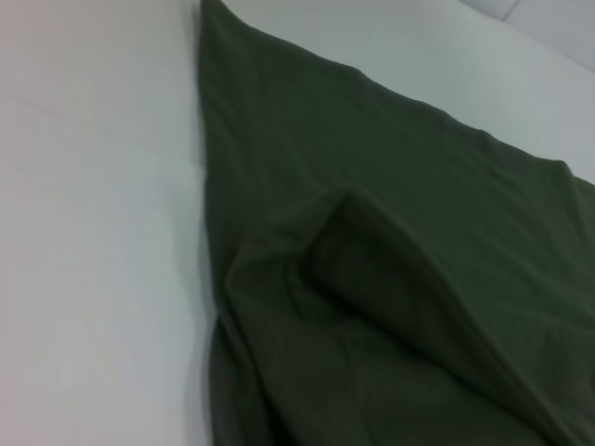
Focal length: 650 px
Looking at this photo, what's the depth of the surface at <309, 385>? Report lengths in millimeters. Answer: 253 millimeters
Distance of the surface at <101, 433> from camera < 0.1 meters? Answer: no
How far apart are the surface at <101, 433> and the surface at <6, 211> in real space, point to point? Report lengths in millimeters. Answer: 97 millimeters
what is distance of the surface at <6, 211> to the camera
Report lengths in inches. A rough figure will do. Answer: 10 inches
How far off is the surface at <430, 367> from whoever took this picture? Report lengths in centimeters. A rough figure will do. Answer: 30 centimeters
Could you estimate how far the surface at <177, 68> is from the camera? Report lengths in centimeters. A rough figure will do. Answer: 39 centimeters
